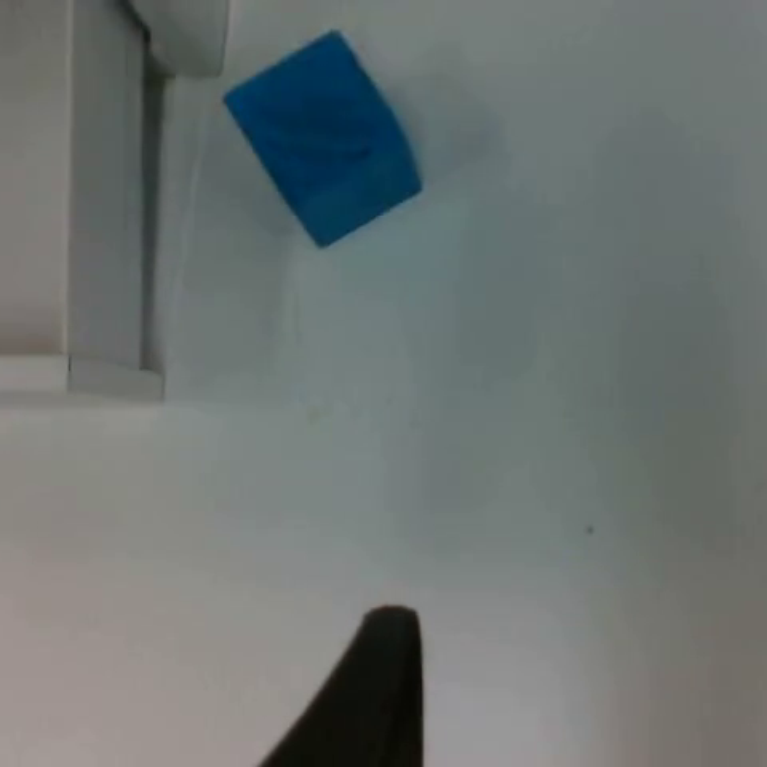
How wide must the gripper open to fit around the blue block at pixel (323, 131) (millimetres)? 48
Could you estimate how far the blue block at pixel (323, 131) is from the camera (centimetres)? 34.7
